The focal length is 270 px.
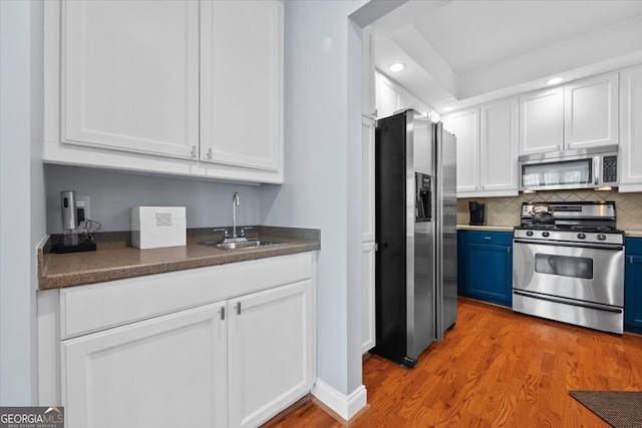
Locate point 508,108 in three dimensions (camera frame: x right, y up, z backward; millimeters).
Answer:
(2279, 1283, -3346)

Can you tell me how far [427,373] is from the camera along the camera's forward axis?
1.89m

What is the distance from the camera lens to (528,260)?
2.94 m

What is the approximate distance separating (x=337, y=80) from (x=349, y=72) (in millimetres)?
76

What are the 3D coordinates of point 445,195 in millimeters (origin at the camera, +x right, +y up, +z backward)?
(1085, 157, -2387)

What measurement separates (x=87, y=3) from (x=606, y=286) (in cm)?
414

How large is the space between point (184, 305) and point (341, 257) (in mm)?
786

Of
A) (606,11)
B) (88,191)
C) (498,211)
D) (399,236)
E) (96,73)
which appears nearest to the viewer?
(96,73)

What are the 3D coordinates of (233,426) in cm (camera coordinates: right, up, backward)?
(-39, -95, -123)

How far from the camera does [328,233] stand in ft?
5.14

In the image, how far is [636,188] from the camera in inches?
101

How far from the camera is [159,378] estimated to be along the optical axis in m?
1.03

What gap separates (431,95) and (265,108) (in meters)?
2.46

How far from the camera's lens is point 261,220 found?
6.79 feet

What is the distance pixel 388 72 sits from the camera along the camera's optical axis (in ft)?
9.00

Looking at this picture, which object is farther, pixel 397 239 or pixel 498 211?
pixel 498 211

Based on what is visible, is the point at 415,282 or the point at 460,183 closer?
the point at 415,282

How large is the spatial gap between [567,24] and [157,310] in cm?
404

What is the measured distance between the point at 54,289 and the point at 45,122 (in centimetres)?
68

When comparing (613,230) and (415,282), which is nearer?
(415,282)

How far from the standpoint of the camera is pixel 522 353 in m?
2.16

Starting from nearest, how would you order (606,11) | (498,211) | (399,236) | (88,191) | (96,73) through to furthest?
(96,73)
(88,191)
(399,236)
(606,11)
(498,211)

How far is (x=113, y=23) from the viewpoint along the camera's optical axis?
118 centimetres
